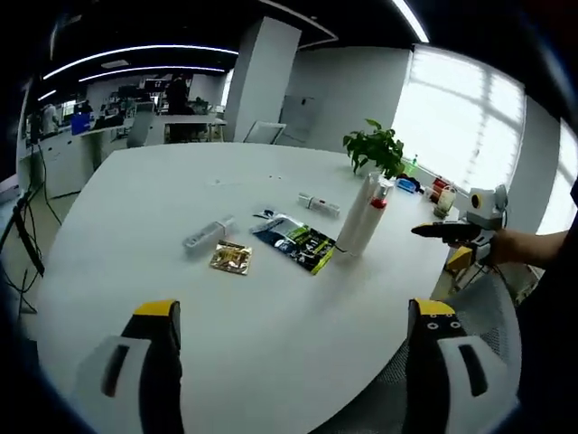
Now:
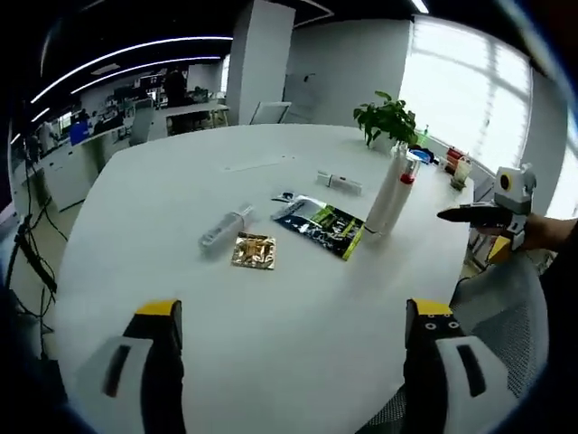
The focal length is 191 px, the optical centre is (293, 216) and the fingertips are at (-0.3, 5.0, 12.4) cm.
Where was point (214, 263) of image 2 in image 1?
[194, 264]
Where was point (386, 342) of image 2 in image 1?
[355, 351]
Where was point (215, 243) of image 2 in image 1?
[197, 246]
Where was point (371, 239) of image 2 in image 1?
[341, 257]
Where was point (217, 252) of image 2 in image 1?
[197, 254]
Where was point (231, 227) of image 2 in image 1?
[213, 233]
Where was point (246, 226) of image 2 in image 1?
[226, 235]
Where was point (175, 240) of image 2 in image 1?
[161, 240]
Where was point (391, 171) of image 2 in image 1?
[360, 194]
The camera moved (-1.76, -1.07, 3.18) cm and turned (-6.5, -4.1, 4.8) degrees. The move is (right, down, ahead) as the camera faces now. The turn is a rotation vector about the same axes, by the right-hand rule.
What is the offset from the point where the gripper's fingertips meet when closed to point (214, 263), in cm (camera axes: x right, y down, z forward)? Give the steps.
Match in image 1: (194, 264)
Lens distortion: too large to triangulate
Depth ~ 25.7 cm
Right of the camera ~ -11.5 cm
Down from the camera ~ 6.9 cm
Offset = (right, down, depth) - fingertips = (-11.5, 6.9, 25.7) - (-0.3, 5.0, 12.4) = (-11.2, 1.9, 13.3) cm
Between the fingers? no
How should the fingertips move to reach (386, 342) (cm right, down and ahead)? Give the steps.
Match in image 1: (355, 351)
Lens distortion: too large to triangulate
Depth ~ 18.3 cm
Right of the camera ~ 11.9 cm
Down from the camera ~ 16.1 cm
Offset = (right, down, depth) - fingertips = (11.9, 16.1, 18.3) - (-0.3, 5.0, 12.4) = (12.2, 11.1, 5.9) cm
Between the fingers? no
